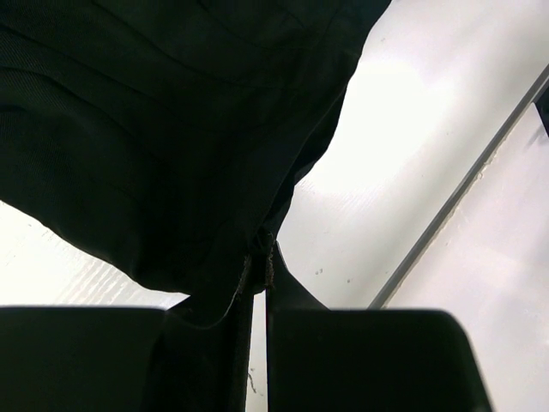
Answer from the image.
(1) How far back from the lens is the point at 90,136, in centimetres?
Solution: Depth: 23.2 cm.
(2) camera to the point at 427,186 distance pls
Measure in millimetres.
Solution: The point at 427,186 sits about 385 mm away.
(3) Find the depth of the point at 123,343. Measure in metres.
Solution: Maybe 0.032 m.
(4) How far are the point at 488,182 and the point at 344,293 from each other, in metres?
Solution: About 0.237 m.
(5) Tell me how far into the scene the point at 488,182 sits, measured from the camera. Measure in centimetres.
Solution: Somewhere near 41.8 cm.
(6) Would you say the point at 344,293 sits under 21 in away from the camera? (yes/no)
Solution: Yes.
